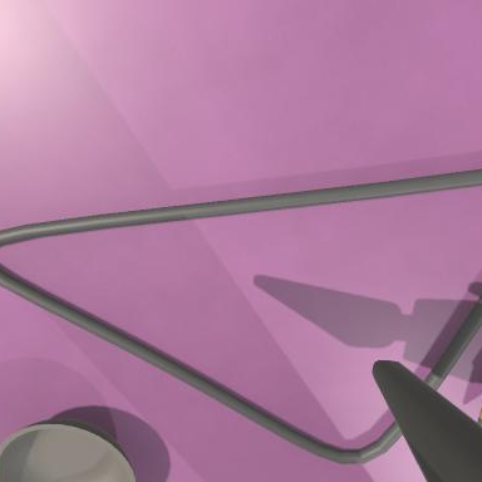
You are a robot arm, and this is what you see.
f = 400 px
Q1. For alignment with the spot at (249, 99), would you move the gripper left or right?
A. left
B. right
A1. B

Q2. How far do I need to slide sideways to line up with the bowl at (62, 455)?
A. left by 7.7 centimetres
B. right by 7.7 centimetres
A2. A

Q3. how far in front of the tool tip is the bowl, along the approach
A. 20.8 centimetres
B. 10.3 centimetres
C. 14.6 centimetres
D. 7.2 centimetres
A3. B

Q4. What's the approach-axis offset to the spot at (249, 99) from the fingertips?
A. 10.1 centimetres
B. 82.2 centimetres
C. 20.3 centimetres
D. 40.9 centimetres
A4. A

